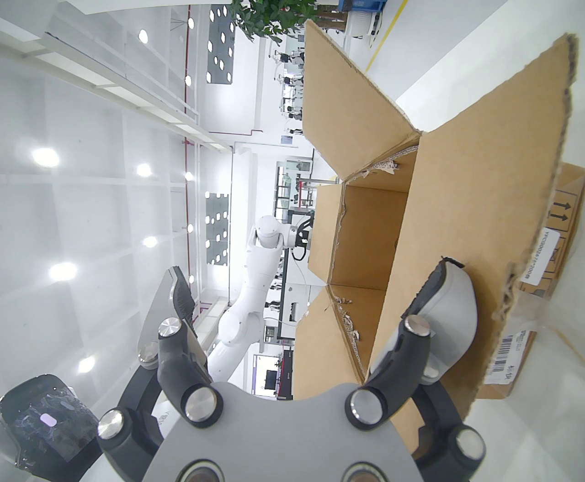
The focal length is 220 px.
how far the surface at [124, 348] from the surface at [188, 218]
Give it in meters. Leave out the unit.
3.119
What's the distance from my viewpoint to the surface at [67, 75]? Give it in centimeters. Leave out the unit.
273.2
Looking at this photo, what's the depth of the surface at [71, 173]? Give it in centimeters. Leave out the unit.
308.5
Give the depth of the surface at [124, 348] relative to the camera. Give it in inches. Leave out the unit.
165.8
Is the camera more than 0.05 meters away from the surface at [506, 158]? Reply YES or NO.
YES
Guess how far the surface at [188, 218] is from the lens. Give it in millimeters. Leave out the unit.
5785
